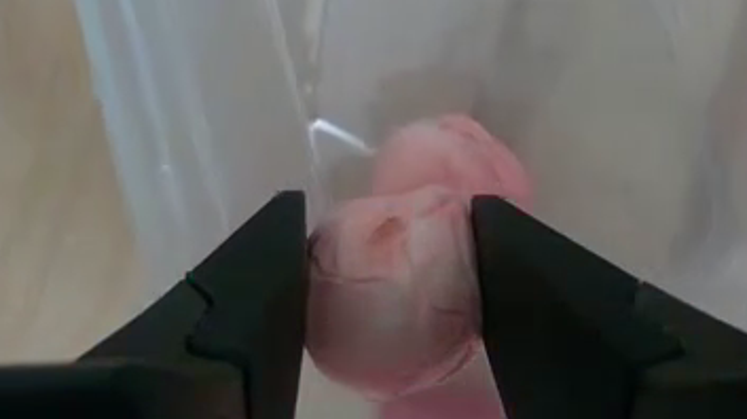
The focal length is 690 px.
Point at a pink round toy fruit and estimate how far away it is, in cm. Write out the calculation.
Pixel: (394, 299)
Opposite edges: (377, 197), (402, 392)
Size in the image = √((402 − 377)² + (392 − 197)²) = 197 px
True size ≈ 2.8 cm
Depth = focal length × true size ÷ size in the image = 690 × 2.8 ÷ 197 = 9.8 cm
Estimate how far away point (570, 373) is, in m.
0.071
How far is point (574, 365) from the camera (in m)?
0.070
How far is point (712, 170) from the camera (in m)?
0.141
